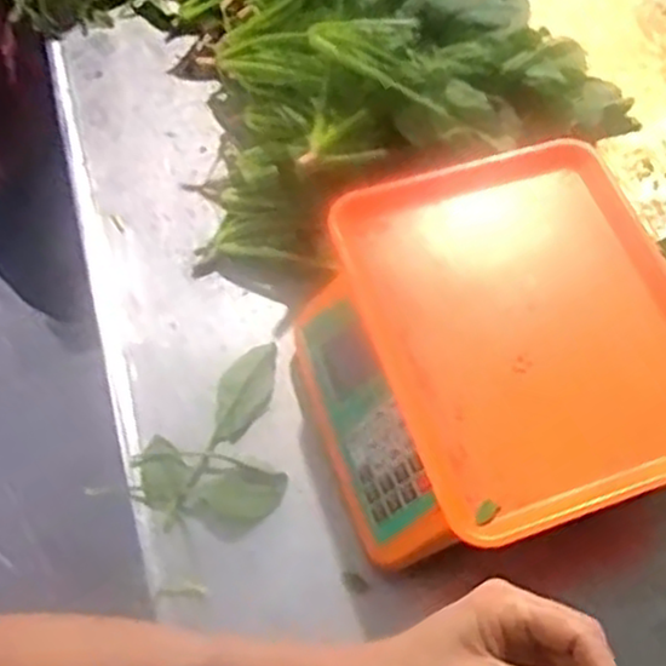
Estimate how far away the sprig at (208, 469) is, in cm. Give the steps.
Opposite edges: (128, 495), (276, 357)
Physical span: about 16.0 cm
Span in pixels = sqrt((276 - 128)^2 + (495 - 357)^2) = 202 px
Focal length: about 860 px
Distance = focal length * physical span / span in pixels = 860 * 16.0 / 202 = 68.1 cm
